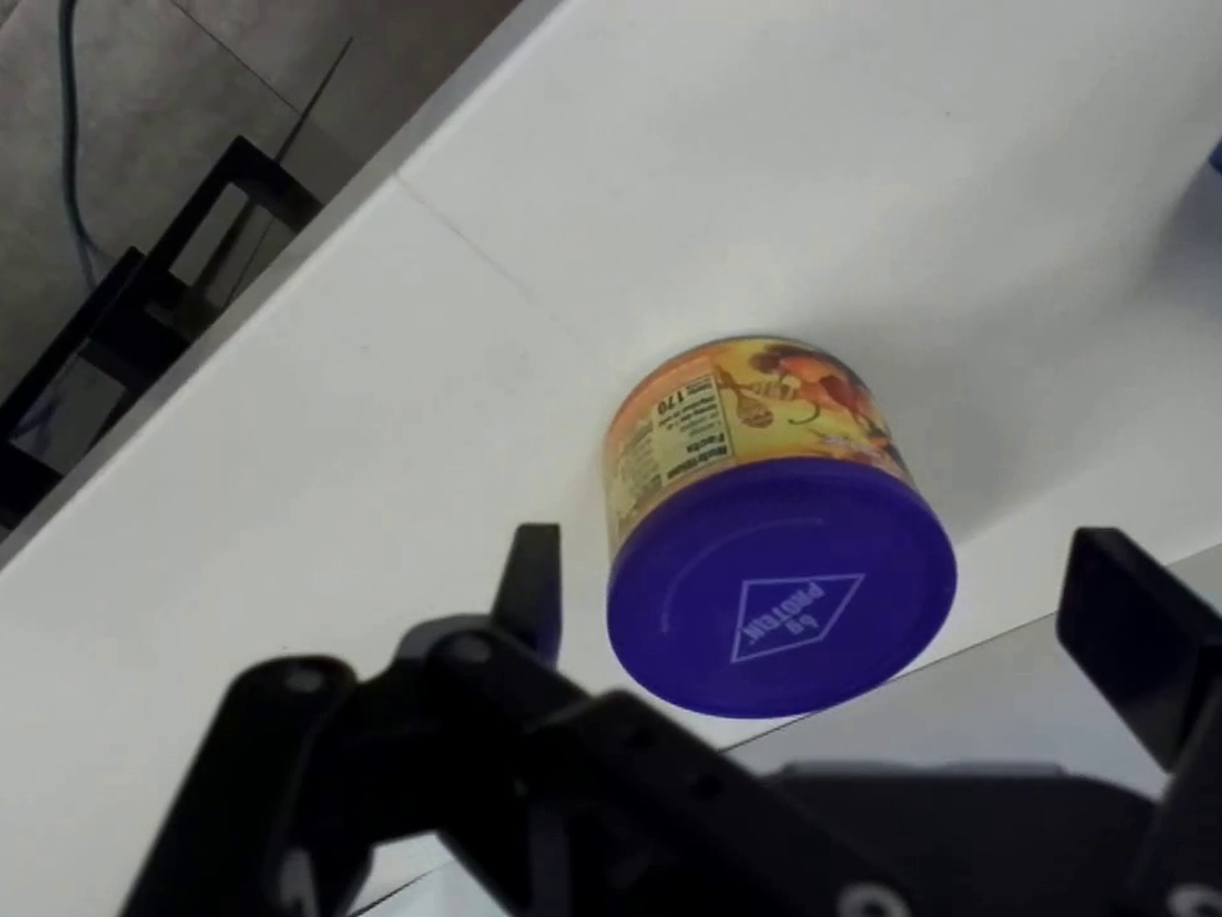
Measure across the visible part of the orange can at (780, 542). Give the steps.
Real size ≈ 10.4 cm
Opposite edges: (775, 336), (785, 715)
Apparent size = √((785 − 775)² + (715 − 336)²) = 379 px
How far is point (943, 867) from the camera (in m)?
0.083
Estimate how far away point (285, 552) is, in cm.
29.3
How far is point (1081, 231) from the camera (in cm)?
24.2
